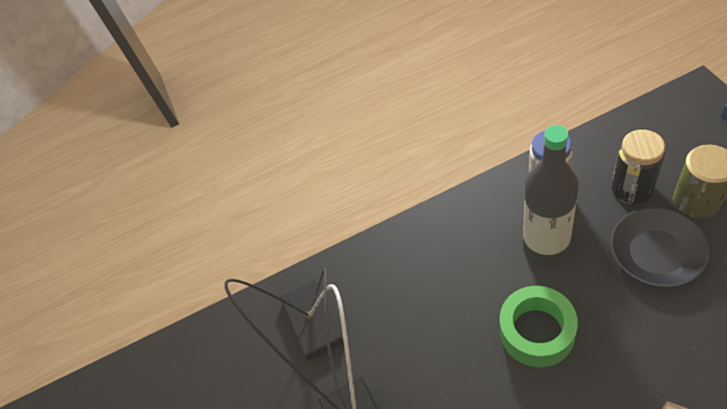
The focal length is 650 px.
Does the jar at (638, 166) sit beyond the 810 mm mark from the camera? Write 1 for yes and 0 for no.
1
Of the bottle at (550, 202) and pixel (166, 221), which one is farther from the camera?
pixel (166, 221)
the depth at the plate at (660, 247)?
approx. 1071 mm
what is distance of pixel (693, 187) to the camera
approx. 1036 mm
